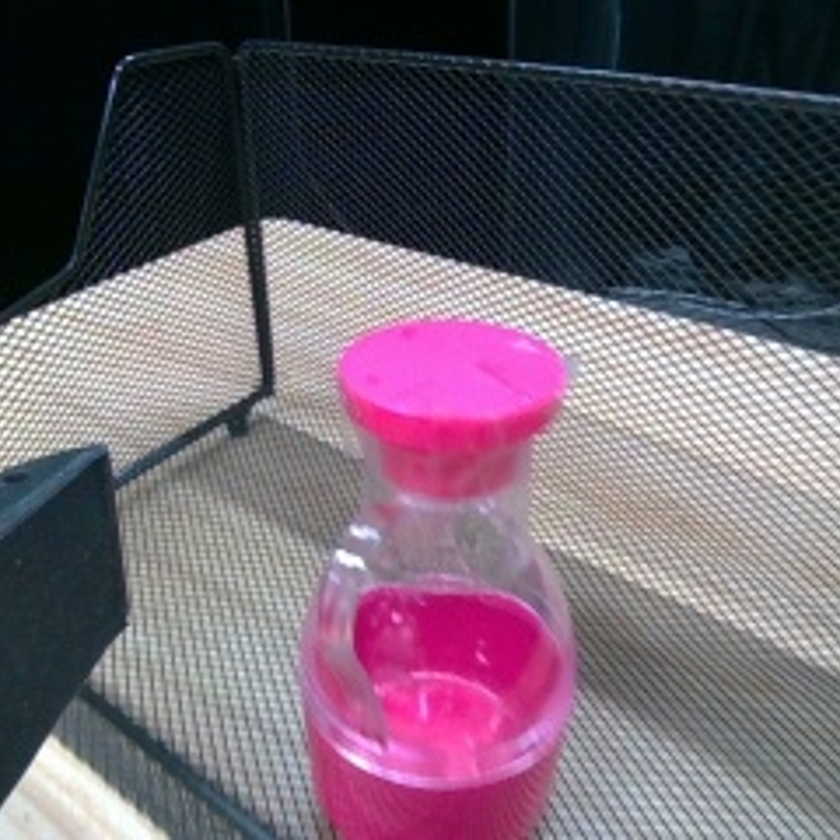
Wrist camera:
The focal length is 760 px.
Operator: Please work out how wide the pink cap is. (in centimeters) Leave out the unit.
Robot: 3.6
